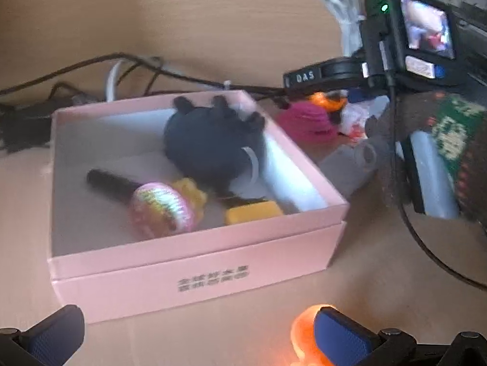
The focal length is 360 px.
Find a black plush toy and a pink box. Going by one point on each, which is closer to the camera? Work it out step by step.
Black plush toy: pixel (208, 143), depth: about 31.2 cm
Pink box: pixel (106, 272), depth: about 20.5 cm
Depths: 20.5 < 31.2
Closer: pink box
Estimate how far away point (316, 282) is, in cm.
27.1
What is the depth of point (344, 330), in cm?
10.7
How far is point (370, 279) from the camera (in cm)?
27.4
